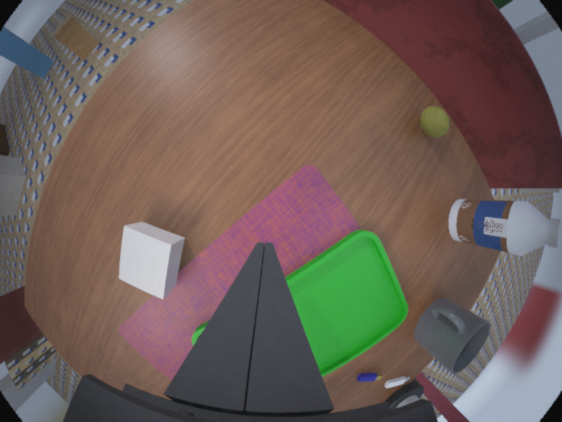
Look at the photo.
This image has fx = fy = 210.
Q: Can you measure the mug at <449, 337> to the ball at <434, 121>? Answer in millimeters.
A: About 263 millimetres.
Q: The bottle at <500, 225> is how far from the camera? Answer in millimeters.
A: That's 134 millimetres.
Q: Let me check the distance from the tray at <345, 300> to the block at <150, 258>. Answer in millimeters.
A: Somewhere around 201 millimetres.
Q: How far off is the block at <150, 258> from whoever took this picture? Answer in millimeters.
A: 154 millimetres from the camera.
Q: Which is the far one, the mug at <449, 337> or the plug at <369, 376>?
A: The plug, I'd say.
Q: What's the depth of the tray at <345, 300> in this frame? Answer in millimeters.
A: Maybe 207 millimetres.
